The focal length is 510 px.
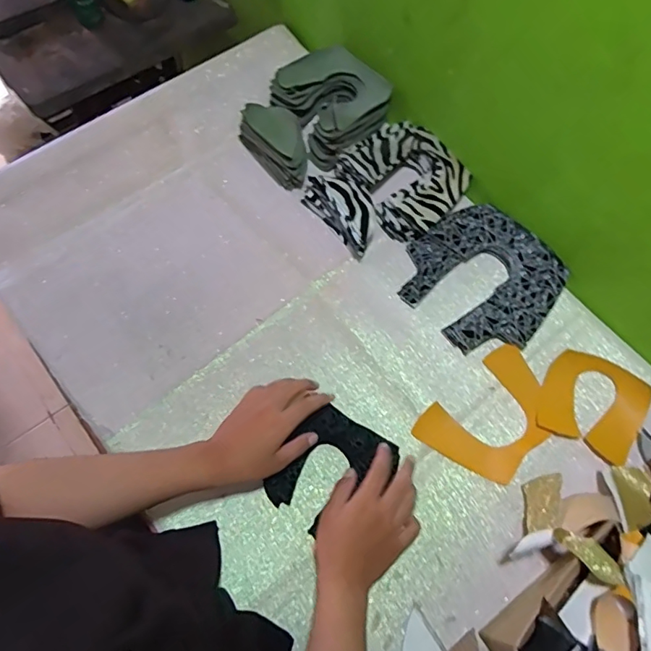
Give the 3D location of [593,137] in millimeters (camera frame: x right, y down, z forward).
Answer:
(297, -209, 565)

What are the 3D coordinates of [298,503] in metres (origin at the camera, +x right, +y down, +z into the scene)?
(-0.031, 0.204, 0.584)

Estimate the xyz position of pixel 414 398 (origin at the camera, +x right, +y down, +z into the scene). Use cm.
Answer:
(11.1, 9.0, 63.5)

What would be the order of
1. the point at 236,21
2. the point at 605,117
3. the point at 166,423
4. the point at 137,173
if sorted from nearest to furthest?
the point at 605,117 → the point at 166,423 → the point at 137,173 → the point at 236,21

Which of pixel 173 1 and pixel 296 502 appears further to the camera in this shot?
pixel 173 1

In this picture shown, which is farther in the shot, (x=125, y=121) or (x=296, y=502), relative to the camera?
(x=125, y=121)

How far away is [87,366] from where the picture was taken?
0.631m

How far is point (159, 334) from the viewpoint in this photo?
0.662 m

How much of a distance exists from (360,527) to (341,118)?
22.52 inches

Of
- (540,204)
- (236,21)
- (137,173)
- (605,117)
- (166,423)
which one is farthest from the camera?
(236,21)

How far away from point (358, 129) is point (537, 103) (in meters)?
0.244

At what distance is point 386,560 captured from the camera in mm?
522

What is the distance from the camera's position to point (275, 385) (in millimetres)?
565

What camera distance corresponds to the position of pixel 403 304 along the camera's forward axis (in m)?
0.684

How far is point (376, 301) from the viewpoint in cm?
68.7

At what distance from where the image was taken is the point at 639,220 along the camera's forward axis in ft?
1.847

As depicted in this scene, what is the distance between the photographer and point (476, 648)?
53.2 cm

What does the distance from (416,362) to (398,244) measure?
17.3cm

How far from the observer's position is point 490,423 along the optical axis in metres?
0.631

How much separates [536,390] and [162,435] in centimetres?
46.4

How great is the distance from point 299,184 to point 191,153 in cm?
17.7

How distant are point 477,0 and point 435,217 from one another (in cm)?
25.4

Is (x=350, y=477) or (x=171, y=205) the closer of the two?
(x=350, y=477)
